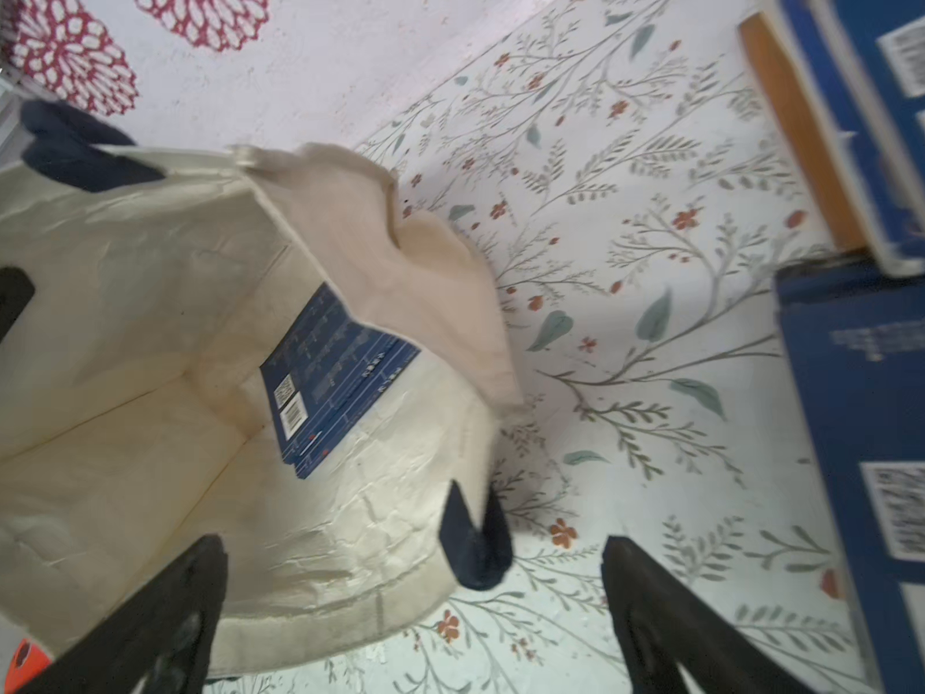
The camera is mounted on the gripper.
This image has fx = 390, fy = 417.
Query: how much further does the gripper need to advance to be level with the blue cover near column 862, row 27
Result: Roughly 4.2 in ahead of the tips.
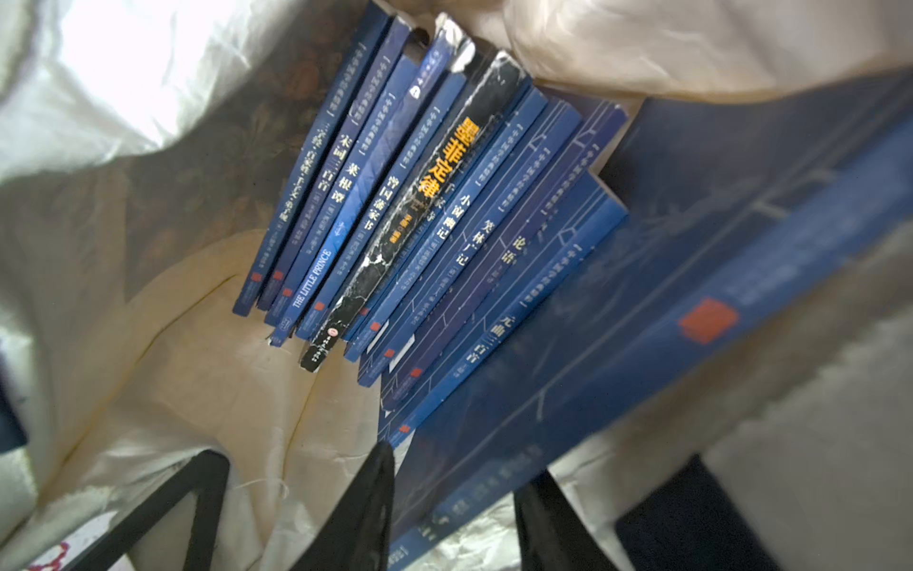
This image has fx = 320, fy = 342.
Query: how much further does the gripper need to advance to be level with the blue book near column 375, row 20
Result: Roughly 3.7 in ahead of the tips.
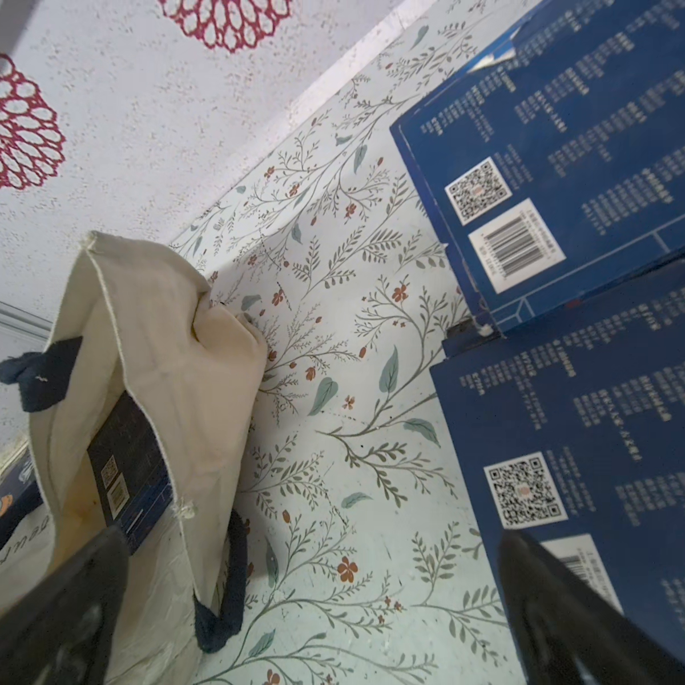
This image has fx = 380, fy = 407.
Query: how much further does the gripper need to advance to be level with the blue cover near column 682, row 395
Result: Roughly 2.1 in ahead of the tips.
